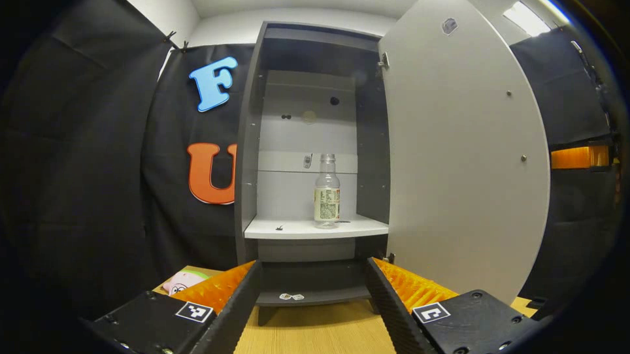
Depth to the cabinet door at 459,149, please. I need it in inches. Roughly is fine.
Answer:
11
Depth to the spot at pixel 398,313, please. I need it in inches. Roughly is fine.
Answer:
3
Depth to the white shelf at 313,229, please. I need it in inches. Roughly is fine.
Answer:
19
Depth to the pink soft toy at 178,283, please. I need it in inches. Roughly is fine.
Answer:
19
Depth to the spot at pixel 394,302, please. I need it in inches. Roughly is fine.
Answer:
3
Depth to the bottle at 327,191, please. I need it in inches. Roughly is fine.
Answer:
20
I want to know how far the spot at pixel 406,247 is from the camera. I need it in inches. Roughly is fine.
Answer:
16
